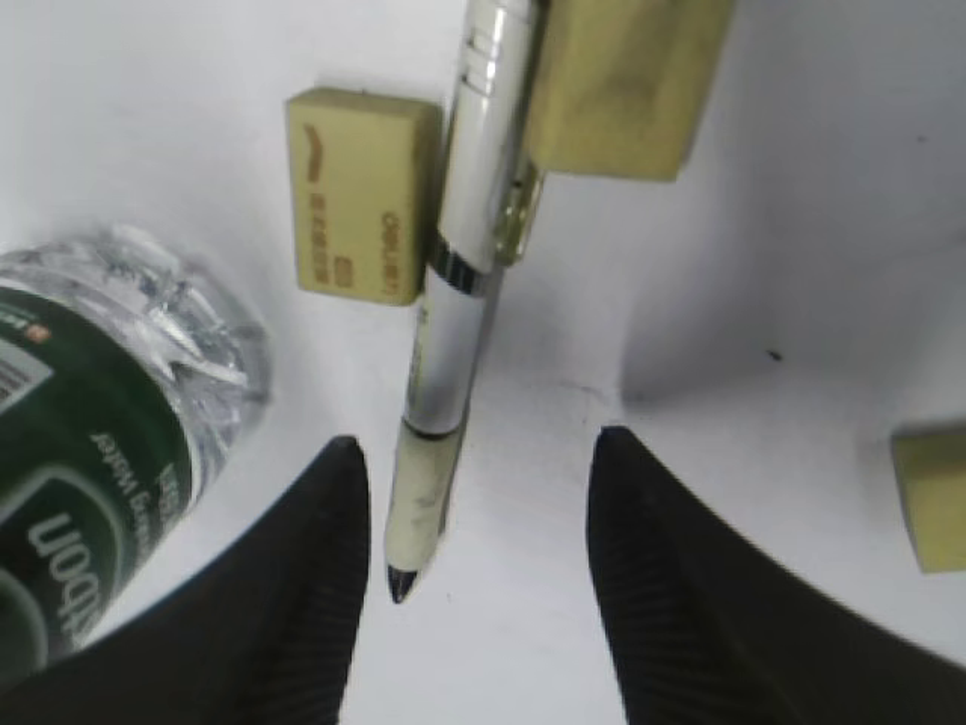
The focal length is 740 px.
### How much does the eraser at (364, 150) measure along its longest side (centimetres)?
3.3

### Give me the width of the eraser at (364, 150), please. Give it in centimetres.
2.2

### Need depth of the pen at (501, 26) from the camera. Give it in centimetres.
10.2

